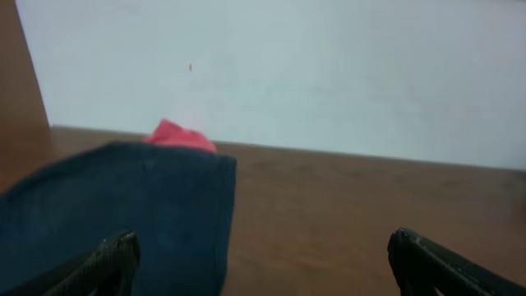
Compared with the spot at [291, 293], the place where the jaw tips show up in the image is higher.
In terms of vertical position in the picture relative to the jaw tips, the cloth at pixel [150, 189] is further up.
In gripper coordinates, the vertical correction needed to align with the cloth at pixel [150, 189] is 5 inches down.
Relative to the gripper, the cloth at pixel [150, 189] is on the left.
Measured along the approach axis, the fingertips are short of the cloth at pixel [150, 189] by 8 inches.
